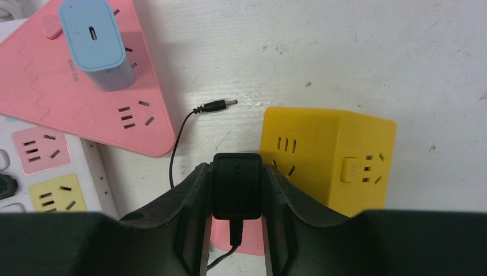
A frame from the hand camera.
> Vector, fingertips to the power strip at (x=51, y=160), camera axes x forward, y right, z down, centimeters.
[4.2, -14.5, 0.0]
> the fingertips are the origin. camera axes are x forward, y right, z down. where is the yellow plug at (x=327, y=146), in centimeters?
[-2.6, 4.5, -1.4]
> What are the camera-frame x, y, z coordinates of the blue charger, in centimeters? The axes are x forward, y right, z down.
[13.8, -8.7, -6.7]
